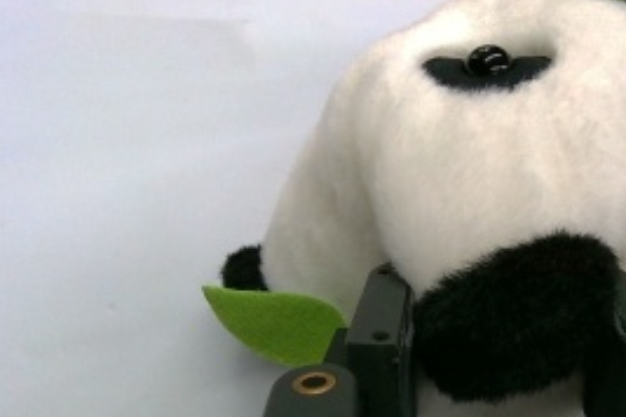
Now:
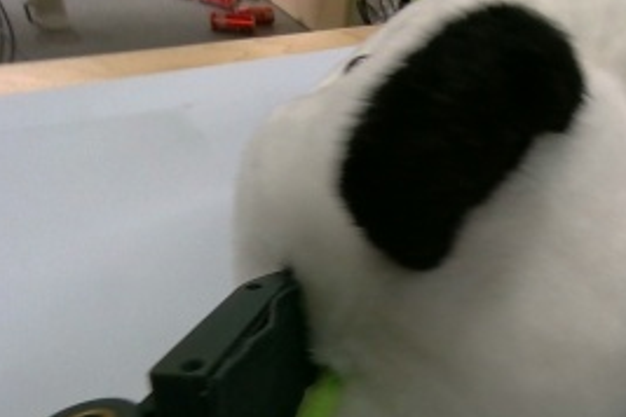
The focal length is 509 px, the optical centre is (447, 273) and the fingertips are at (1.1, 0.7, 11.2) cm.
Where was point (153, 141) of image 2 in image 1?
[205, 50]
